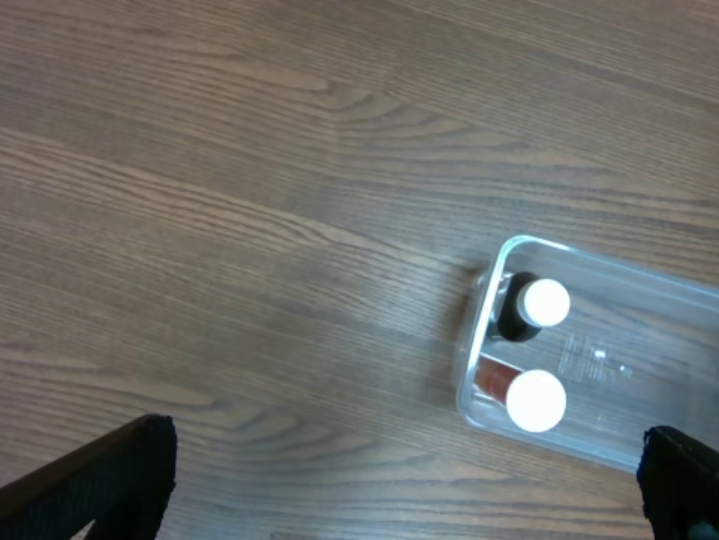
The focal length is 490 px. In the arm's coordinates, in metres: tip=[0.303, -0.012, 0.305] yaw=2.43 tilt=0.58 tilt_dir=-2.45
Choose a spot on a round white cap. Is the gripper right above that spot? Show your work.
Round white cap: at (535, 402)
Where the gripper would land: (364, 353)
Gap right in the image ≈ 0.093 m
Gap up in the image ≈ -0.019 m
Image right, in the arm's axes = (cos(yaw), sin(yaw)) = (cos(2.43), sin(2.43)) = (-0.757, 0.653)
Image up, in the arm's axes = (-sin(yaw), cos(yaw)) = (-0.653, -0.757)
Move = gap right * image right + gap up * image up = 0.093 * (-0.757, 0.653) + (-0.019) * (-0.653, -0.757) = (-0.058, 0.075) m
Goal = tip + move = (0.303, -0.012) + (-0.058, 0.075) = (0.245, 0.063) m
Distance to move = sqrt((-0.058)^2 + 0.075^2) = 0.095 m
Lined up (within 0.02 m)? 0.095 >= 0.02, so no
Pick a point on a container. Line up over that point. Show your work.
Container: at (668, 353)
Where the gripper would land: (364, 353)
Gap right in the image ≈ 0.270 m
Gap up in the image ≈ 0.001 m
Image right, in the arm's axes = (cos(yaw), sin(yaw)) = (cos(2.43), sin(2.43)) = (-0.757, 0.653)
Image up, in the arm's axes = (-sin(yaw), cos(yaw)) = (-0.653, -0.757)
Move = gap right * image right + gap up * image up = 0.270 * (-0.757, 0.653) + 0.001 * (-0.653, -0.757) = (-0.205, 0.176) m
Goal = tip + move = (0.303, -0.012) + (-0.205, 0.176) = (0.098, 0.164) m
Distance to move = sqrt((-0.205)^2 + 0.176^2) = 0.270 m
Lined up before the move (within 0.02 m)? 0.270 >= 0.02, so no
